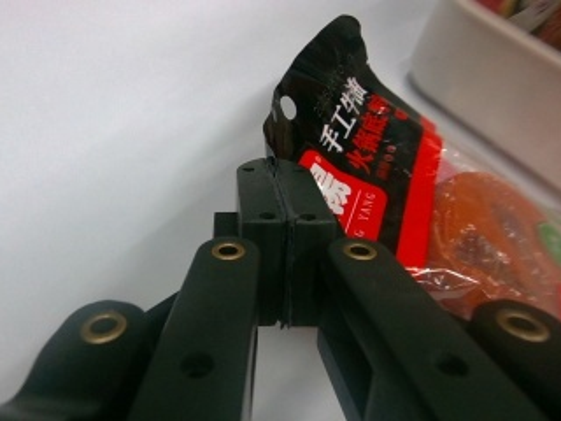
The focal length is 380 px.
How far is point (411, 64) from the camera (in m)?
0.195
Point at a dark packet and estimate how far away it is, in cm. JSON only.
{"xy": [355, 135], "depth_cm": 12.8}
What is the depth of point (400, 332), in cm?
5.7
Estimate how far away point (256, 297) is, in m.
0.069
